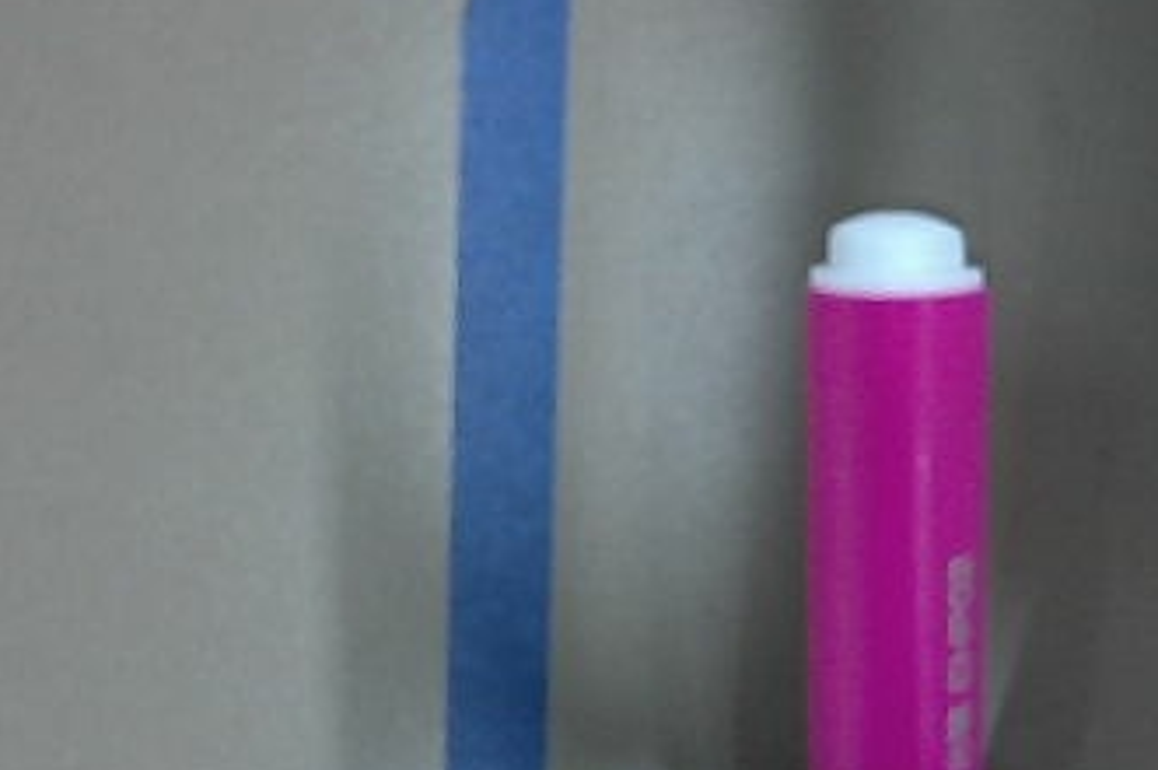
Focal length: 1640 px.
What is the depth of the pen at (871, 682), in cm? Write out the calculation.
Physical span ~ 1.5 cm
Edge pixels: (809, 682), (981, 682)
Span in pixels = 981 - 809 = 172 px
Depth = focal length * physical span / span in pixels = 1640 * 1.5 / 172 = 14.3 cm
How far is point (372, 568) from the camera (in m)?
0.155
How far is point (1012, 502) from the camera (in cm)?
14.9
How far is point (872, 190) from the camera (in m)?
0.145
